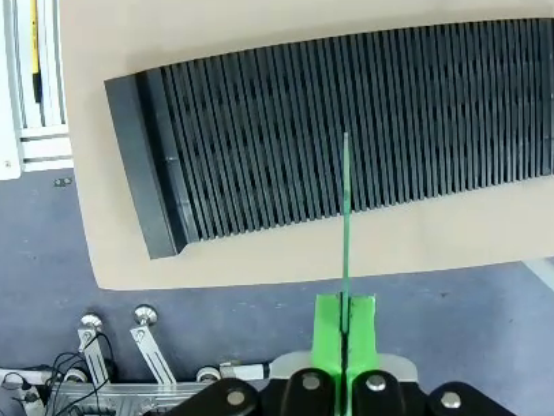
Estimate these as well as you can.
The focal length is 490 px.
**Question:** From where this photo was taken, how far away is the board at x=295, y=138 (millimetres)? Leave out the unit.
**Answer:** 476

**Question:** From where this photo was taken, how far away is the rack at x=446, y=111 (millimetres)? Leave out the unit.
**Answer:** 468

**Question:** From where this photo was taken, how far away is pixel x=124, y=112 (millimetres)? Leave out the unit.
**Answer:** 428

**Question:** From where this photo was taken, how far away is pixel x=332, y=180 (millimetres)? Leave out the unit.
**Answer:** 492

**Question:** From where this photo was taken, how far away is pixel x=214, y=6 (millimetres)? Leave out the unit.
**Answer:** 441

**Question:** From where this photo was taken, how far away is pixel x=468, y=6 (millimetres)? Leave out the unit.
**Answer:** 450

